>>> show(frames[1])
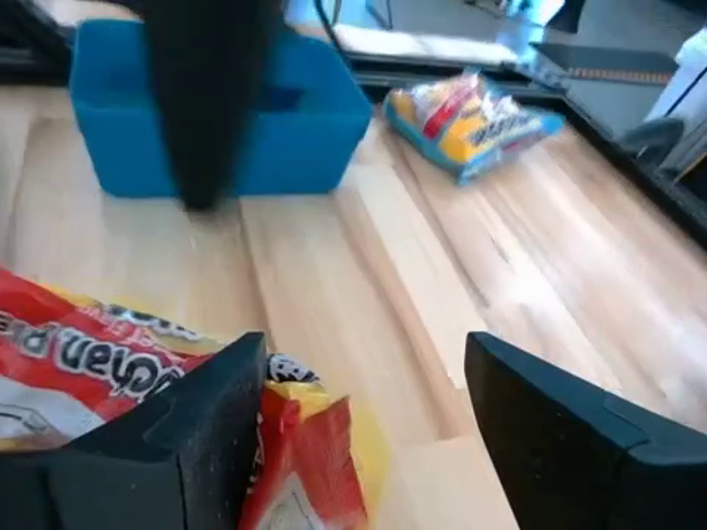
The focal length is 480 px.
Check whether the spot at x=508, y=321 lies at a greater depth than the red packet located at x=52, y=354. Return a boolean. true
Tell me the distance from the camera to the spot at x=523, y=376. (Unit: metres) 0.083 m
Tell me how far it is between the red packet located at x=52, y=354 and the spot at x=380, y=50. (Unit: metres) 0.496 m
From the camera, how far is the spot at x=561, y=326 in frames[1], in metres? 0.320 m
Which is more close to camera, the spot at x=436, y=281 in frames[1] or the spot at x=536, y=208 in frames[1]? the spot at x=436, y=281 in frames[1]
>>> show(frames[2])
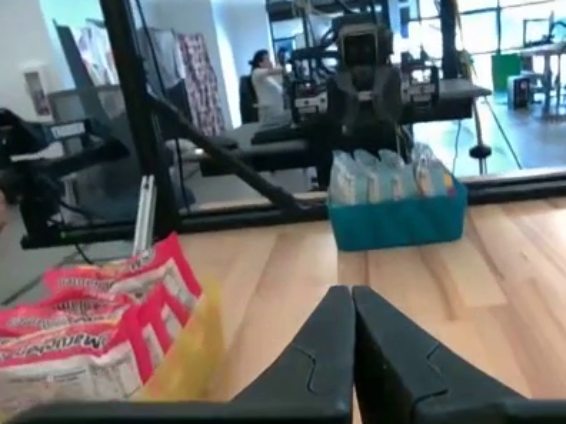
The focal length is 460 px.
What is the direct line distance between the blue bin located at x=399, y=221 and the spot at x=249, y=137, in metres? 0.784 m
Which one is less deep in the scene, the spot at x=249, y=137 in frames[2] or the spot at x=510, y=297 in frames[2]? the spot at x=510, y=297 in frames[2]
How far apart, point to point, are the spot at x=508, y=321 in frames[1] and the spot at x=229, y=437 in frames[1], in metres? 0.264 m
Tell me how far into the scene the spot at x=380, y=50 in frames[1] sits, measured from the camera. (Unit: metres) 0.525 m
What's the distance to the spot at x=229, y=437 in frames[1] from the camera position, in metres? 0.076 m
